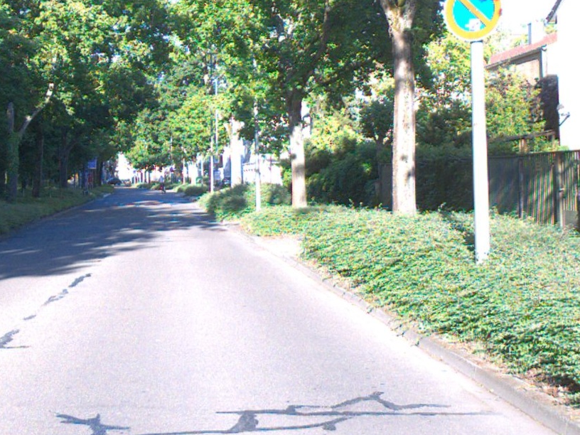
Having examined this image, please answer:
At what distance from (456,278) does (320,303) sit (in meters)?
3.20

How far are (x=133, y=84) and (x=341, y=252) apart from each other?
2433 inches

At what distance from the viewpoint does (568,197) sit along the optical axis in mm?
23110

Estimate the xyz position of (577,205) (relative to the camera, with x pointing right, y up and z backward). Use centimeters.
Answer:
(551, 23, -2260)

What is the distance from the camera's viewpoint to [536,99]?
141 ft

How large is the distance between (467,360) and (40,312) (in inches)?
218

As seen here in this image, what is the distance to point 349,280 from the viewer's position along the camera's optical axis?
16.2m

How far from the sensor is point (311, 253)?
20533 mm

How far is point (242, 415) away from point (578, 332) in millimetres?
2393

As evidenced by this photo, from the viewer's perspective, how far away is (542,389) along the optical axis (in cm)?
811

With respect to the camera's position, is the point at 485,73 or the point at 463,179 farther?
the point at 485,73

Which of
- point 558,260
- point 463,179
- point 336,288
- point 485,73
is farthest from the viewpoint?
point 485,73

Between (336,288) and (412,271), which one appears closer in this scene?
(412,271)

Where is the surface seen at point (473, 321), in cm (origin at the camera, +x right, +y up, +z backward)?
(165, -89, -1055)

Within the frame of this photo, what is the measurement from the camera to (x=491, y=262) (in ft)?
35.2

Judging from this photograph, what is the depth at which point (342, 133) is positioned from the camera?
2235 inches

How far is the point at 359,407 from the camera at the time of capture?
7951mm

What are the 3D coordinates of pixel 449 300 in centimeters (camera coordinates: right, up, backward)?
(153, -75, -1122)

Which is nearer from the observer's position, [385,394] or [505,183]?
[385,394]

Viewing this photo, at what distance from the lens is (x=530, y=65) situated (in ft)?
156

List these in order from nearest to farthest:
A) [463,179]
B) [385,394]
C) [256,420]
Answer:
[256,420]
[385,394]
[463,179]

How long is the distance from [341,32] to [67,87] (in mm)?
23805

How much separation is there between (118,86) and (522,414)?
192 ft
